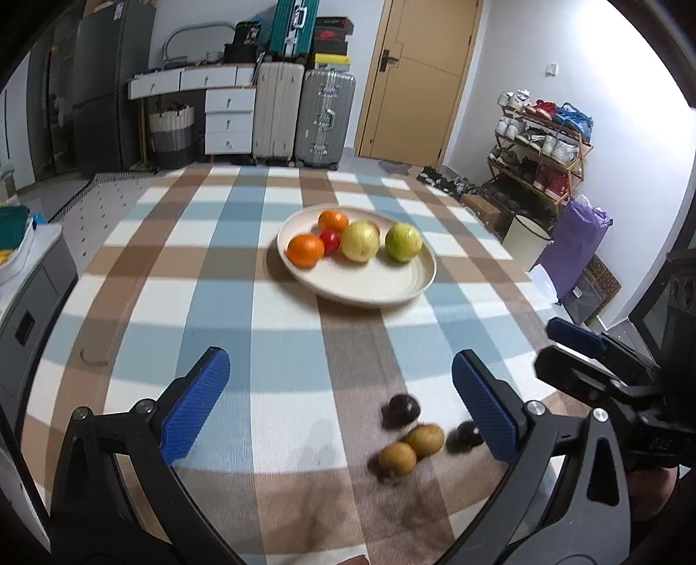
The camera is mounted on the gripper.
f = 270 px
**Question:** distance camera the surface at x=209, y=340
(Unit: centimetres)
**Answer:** ~21.4cm

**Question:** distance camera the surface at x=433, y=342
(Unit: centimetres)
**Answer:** ~25.9cm

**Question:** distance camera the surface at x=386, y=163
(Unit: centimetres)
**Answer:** ~234.4cm

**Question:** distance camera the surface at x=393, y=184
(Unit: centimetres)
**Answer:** ~60.4cm

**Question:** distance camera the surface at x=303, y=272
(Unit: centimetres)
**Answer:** ~30.1cm

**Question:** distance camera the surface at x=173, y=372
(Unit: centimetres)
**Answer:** ~18.0cm

